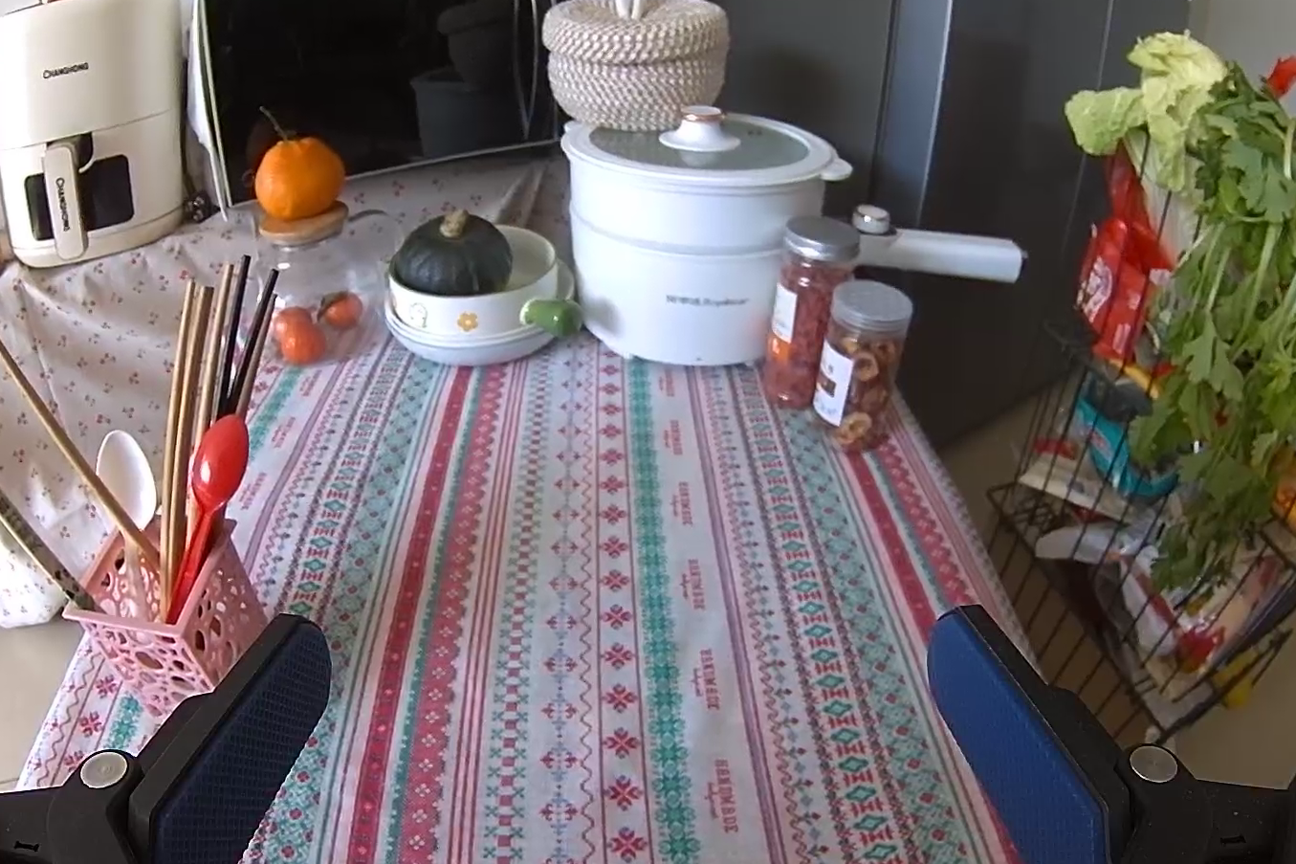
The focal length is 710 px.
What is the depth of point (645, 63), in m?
0.55
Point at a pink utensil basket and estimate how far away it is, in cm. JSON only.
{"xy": [165, 665], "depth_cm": 26.5}
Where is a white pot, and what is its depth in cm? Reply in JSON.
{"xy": [681, 215], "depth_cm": 52.2}
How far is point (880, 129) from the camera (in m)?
0.70
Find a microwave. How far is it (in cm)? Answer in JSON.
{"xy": [394, 47], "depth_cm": 63.5}
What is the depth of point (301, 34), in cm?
56.9
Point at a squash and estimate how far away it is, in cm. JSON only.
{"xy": [452, 254], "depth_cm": 57.6}
